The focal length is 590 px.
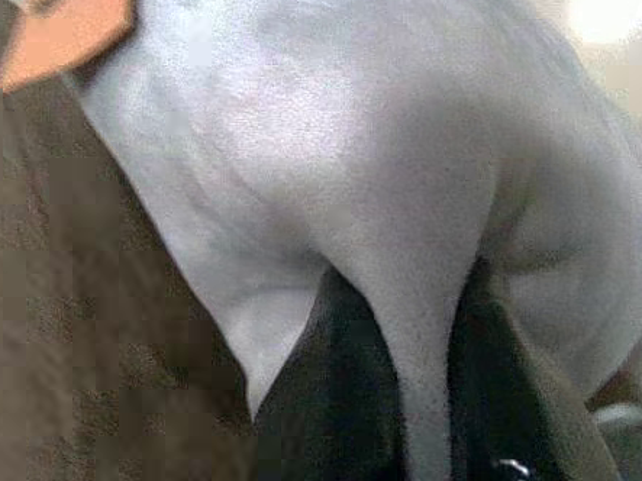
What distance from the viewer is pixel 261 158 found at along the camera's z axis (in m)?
0.08

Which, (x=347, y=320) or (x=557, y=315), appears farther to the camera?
(x=557, y=315)

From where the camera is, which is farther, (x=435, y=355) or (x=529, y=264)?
(x=529, y=264)

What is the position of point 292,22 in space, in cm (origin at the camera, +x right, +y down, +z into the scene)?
(-0.4, -3.2, 8.5)

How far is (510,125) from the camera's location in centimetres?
7.9

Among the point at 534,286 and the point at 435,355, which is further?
the point at 534,286

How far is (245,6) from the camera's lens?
94 millimetres

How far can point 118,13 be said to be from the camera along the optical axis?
117 millimetres

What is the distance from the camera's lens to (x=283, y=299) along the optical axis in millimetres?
105

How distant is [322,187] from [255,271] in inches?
1.47

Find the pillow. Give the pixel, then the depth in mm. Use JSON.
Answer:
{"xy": [323, 141], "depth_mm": 73}

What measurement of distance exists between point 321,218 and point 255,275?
37mm

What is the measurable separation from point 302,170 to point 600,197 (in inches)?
2.21

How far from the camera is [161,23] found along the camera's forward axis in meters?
0.11

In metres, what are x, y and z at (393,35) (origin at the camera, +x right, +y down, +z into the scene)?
(0.010, -0.027, 0.077)

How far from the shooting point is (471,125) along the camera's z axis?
0.243 ft

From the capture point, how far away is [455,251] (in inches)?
2.81

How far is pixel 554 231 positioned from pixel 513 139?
0.02 meters
